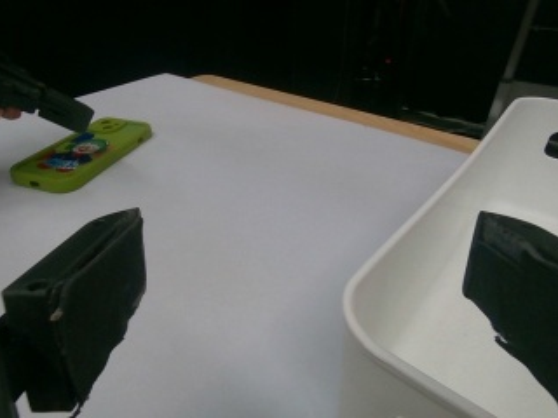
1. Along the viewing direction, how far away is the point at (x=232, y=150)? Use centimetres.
Approximately 42.3 centimetres.
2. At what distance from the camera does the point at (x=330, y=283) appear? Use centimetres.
Approximately 25.7 centimetres.
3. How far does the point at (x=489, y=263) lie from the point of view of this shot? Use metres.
Approximately 0.085 metres.
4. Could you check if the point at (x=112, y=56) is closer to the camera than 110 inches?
Yes.
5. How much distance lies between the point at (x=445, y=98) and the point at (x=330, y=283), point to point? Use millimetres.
Approximately 2105 millimetres.
